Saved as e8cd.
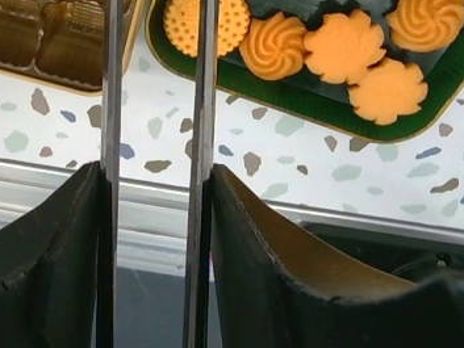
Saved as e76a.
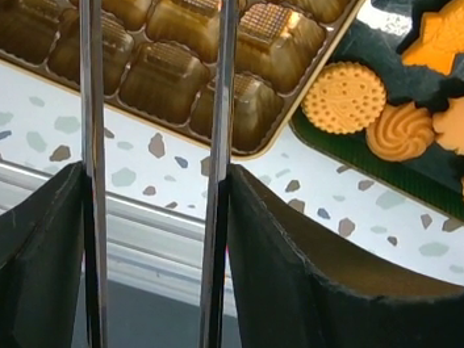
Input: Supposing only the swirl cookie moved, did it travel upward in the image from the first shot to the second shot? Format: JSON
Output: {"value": "no"}
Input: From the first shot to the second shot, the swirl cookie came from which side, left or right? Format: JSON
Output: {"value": "left"}
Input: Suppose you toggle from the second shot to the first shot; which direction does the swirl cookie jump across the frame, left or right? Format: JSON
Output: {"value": "left"}
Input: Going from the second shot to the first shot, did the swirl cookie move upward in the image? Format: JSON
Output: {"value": "yes"}
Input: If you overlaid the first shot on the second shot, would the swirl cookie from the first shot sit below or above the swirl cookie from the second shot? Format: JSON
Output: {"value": "above"}
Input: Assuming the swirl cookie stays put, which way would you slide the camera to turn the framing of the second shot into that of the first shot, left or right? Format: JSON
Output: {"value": "right"}
